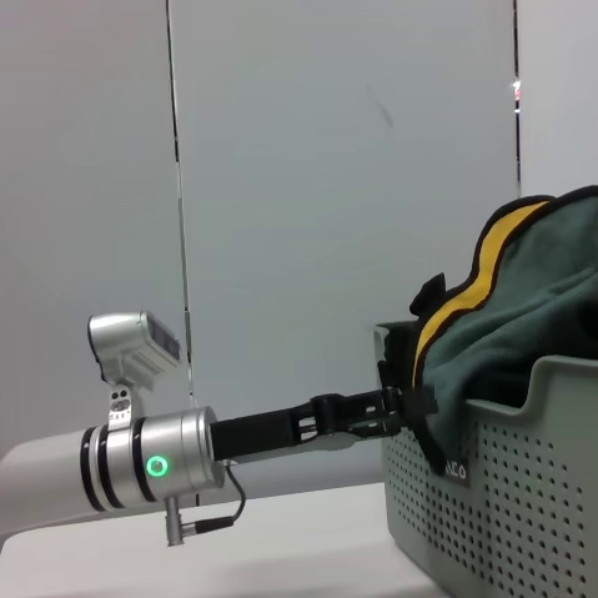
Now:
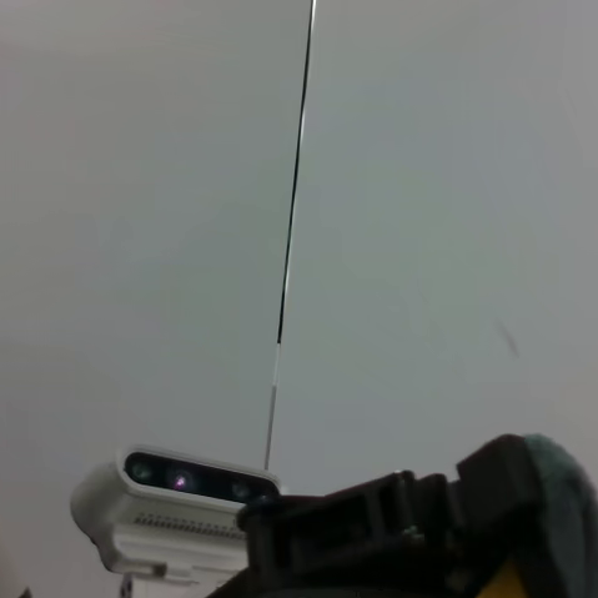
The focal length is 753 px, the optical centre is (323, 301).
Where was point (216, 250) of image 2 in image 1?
[101, 53]
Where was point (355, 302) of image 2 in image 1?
[239, 91]
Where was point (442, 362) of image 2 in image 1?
[323, 139]
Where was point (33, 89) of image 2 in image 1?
out of view
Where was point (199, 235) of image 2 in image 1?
[81, 39]
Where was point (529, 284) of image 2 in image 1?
[393, 57]
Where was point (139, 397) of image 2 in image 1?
[55, 200]
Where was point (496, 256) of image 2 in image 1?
[361, 34]
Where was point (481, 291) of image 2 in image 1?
[351, 69]
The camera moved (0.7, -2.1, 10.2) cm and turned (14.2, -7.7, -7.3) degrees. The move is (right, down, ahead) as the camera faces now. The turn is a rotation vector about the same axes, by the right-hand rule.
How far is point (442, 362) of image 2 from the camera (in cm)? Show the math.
Match in image 1: (323, 139)
Lens distortion: small
Corrected for the turn = (323, 139) rotated by (-14.2, 7.7, 7.3) degrees = (433, 335)
Shift in y = 335 - 362 = -27 px
Pixels from centre = 335 - 301 = 34 px
Depth = (focal length * move down - pixels from centre * move ahead) / shift = (753 * (-2.1) - 34 * 10.2) / (-27) = (-1581.3 - 346.8) / (-27) = -1928.1 / (-27) = 71.4 cm
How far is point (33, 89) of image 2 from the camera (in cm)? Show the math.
Match in image 1: out of view, so can't triangulate
Depth: about 64.4 cm
